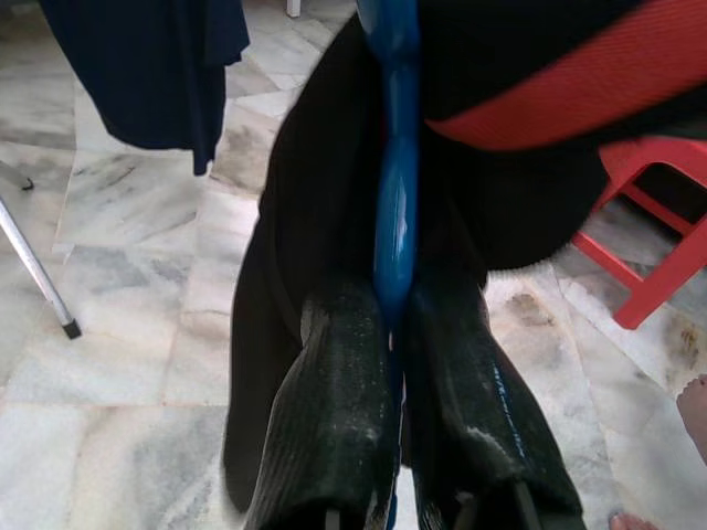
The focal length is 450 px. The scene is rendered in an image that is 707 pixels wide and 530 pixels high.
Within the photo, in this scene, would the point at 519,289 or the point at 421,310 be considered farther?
the point at 519,289

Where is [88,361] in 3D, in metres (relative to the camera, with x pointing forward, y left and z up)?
(0.820, 0.503, -0.179)

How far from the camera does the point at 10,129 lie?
1.12 metres

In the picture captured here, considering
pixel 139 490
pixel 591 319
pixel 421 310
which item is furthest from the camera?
pixel 591 319

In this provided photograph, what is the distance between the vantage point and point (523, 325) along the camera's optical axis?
1061 millimetres

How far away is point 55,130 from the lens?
114.0 centimetres

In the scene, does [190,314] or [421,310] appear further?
[190,314]

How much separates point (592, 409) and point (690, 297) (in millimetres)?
518

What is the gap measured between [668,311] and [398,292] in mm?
1362

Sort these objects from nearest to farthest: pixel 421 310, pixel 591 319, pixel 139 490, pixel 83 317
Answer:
pixel 421 310
pixel 139 490
pixel 83 317
pixel 591 319

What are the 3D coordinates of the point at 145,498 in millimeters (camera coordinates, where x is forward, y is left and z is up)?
(731, 355, -388)

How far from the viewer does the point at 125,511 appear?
71.6cm

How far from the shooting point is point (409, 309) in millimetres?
83

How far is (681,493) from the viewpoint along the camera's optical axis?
35.19 inches

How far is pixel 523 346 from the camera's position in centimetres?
102.7

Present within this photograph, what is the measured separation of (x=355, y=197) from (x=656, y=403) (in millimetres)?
1174

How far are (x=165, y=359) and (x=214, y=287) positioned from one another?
181mm

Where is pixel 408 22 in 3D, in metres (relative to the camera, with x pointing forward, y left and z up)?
(0.086, -0.010, 0.048)

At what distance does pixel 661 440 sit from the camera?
952 millimetres

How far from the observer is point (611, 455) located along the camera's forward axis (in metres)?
0.92

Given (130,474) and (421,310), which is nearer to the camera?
(421,310)

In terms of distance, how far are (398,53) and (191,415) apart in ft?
2.79

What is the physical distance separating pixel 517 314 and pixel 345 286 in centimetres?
107.4
